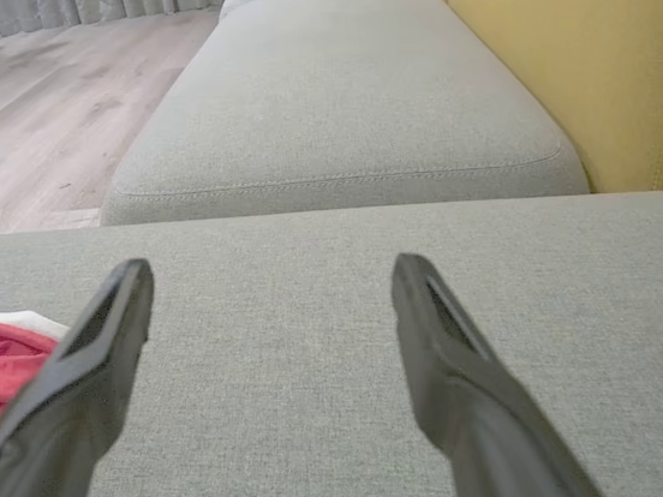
[request] In this picture, how far from the camera is the point at (353,186)? In millimeters, please.
[reply] 651 mm
[request] What is the distance between the camera and the point at (85,22)? In millimeters, please.
[reply] 3540 mm
[request] what's the gap in depth from the point at (617,345) to the point at (227,121)
In millimeters, please.
[reply] 406 mm
[request] Is the point at (545,78) or the point at (603,365) the nearer one?
[reply] The point at (603,365)
[request] The point at (225,228): less than 1000 mm from camera?
[reply] Yes
